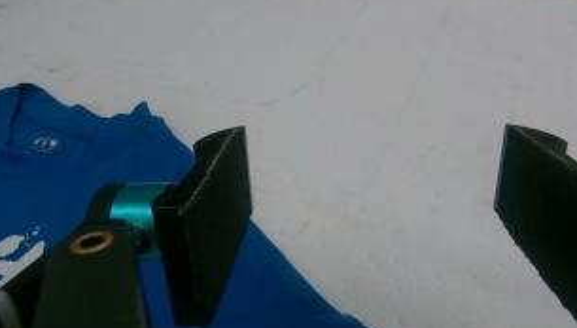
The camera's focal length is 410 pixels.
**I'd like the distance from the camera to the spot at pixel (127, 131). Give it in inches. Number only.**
10.6

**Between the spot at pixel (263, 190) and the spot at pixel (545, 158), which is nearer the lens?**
spot at pixel (545, 158)

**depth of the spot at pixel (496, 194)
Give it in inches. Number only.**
4.4

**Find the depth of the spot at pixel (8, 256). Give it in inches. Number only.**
9.0

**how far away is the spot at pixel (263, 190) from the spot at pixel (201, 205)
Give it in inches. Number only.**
5.7

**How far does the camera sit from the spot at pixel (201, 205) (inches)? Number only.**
3.3

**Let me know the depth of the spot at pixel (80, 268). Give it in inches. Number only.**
2.6

